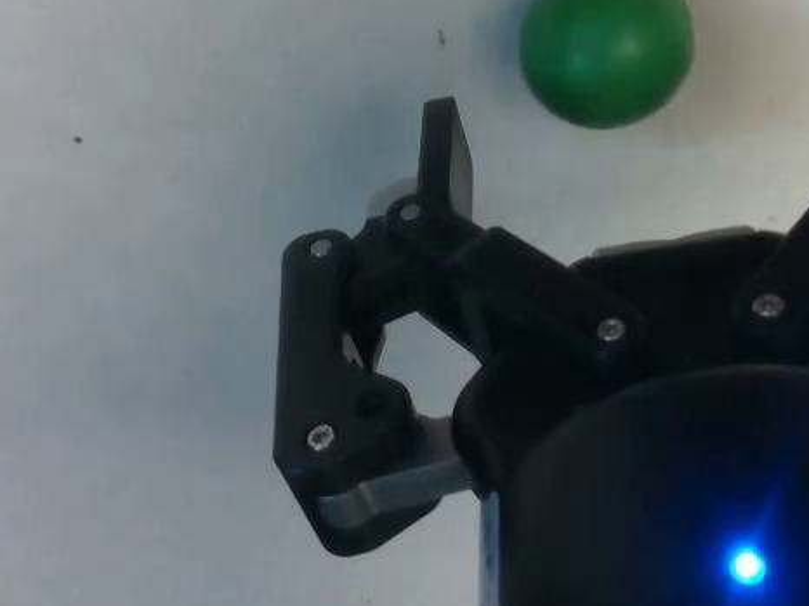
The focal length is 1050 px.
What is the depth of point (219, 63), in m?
0.298
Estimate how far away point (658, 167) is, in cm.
32.6
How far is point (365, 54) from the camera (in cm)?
29.6
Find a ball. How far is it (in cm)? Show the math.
Position in the image: (608, 40)
Edge pixels: (519, 40), (693, 40)
Apparent size = 693 − 519 = 174 px
Actual size ≈ 4.3 cm
Distance from the camera = focal length × actual size / apparent size = 1050 × 4.3 / 174 = 25.9 cm
